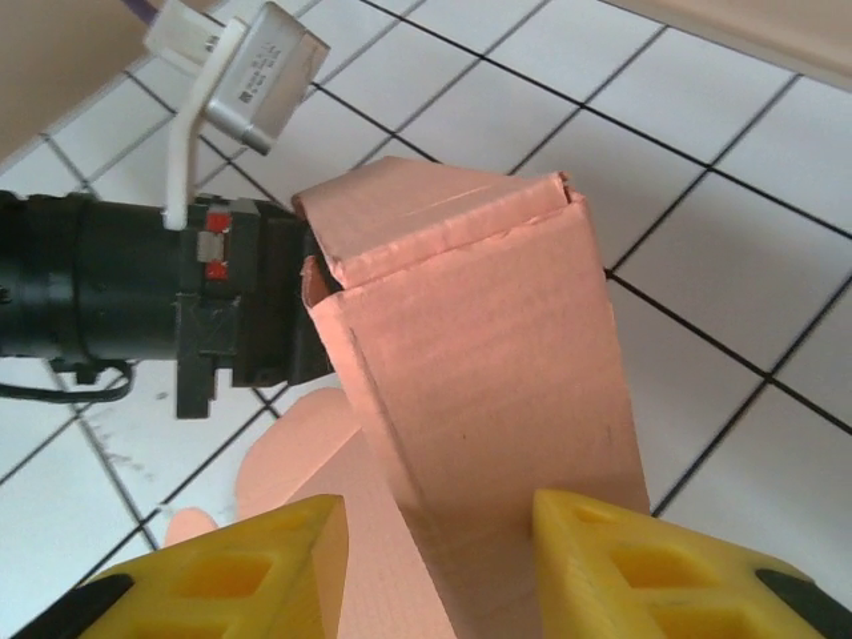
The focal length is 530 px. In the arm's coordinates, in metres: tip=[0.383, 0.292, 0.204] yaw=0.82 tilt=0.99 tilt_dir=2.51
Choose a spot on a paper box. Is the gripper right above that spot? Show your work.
Paper box: pixel (469, 326)
Where the gripper would land: (437, 519)
Error right in the image ~ 0.011 m
Error up in the image ~ 0.024 m
Image right, in the arm's axes = (cos(yaw), sin(yaw)) = (cos(0.82), sin(0.82)) = (0.682, 0.731)
Image up, in the arm's axes = (-sin(yaw), cos(yaw)) = (-0.731, 0.682)
Move = error right * image right + error up * image up = 0.011 * (0.682, 0.731) + 0.024 * (-0.731, 0.682) = (-0.010, 0.024) m
Target = tip + move = (0.383, 0.292) + (-0.010, 0.024) = (0.373, 0.316) m
Length of the move = sqrt((-0.010)**2 + 0.024**2) = 0.026 m
Lined up (within 0.02 m)? 0.026 >= 0.02, so no
